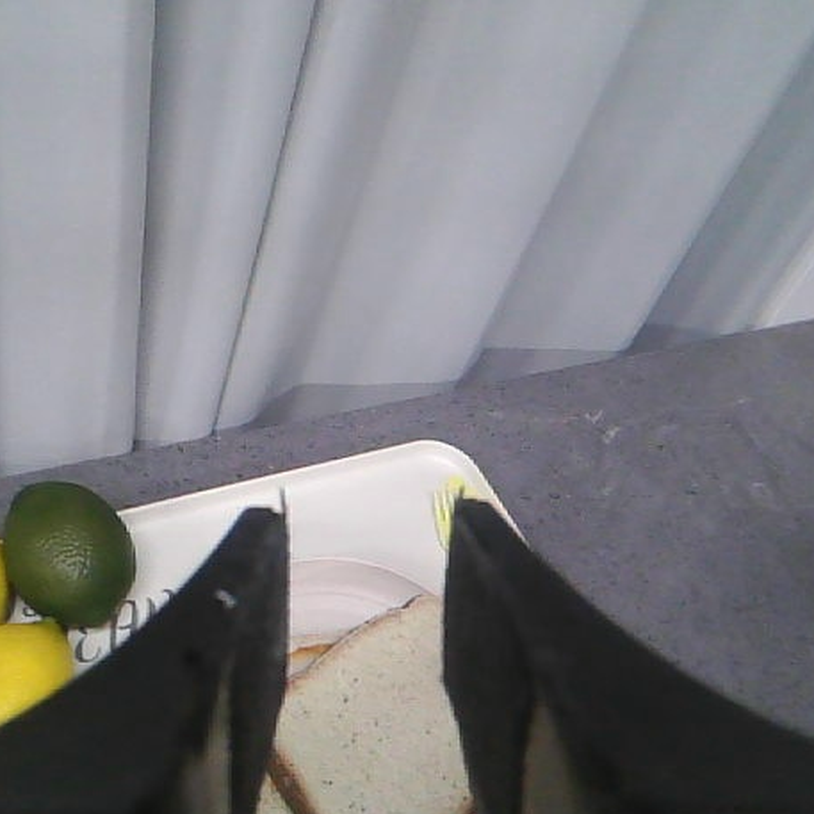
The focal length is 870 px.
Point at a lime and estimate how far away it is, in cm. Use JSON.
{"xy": [68, 547], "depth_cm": 45.6}
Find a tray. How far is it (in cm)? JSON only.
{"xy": [369, 551], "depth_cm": 57.1}
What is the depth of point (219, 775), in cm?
7.5
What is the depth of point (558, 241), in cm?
71.6
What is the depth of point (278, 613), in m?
0.104
